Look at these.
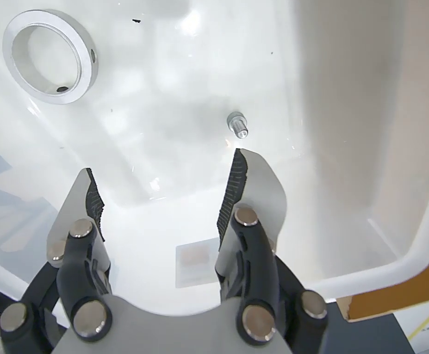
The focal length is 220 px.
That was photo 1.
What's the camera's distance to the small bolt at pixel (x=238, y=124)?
14.9 centimeters
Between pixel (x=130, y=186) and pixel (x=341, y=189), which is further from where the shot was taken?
Pixel (x=130, y=186)
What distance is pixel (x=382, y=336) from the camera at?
78.2 centimeters
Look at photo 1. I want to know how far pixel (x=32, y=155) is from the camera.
15.6 centimeters
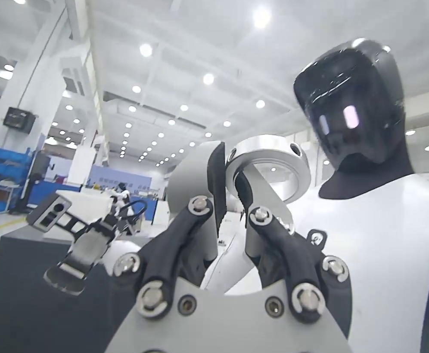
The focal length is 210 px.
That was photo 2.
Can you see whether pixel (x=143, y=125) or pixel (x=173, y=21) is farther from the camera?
Pixel (x=143, y=125)
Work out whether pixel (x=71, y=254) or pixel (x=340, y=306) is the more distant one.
Pixel (x=71, y=254)
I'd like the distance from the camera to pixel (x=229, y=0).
364.8 centimeters
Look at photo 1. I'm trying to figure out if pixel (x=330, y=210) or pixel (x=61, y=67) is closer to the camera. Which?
Pixel (x=61, y=67)
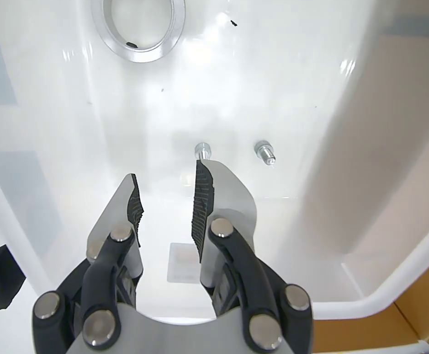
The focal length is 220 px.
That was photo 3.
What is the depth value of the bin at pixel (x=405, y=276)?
11.9 centimeters
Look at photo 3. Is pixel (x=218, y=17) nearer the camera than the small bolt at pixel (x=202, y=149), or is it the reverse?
Pixel (x=218, y=17)
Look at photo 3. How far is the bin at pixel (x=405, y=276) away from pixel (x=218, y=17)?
17.5 centimeters
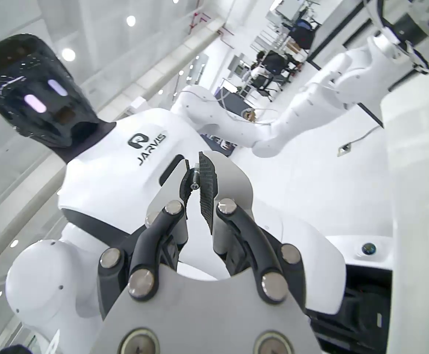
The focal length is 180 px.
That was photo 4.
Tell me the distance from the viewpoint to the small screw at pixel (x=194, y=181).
12.4 centimeters
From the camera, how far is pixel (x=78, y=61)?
321.7 centimeters
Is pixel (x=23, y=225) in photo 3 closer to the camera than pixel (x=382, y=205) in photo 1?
Yep
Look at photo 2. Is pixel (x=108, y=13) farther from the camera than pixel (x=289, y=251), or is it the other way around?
Pixel (x=108, y=13)
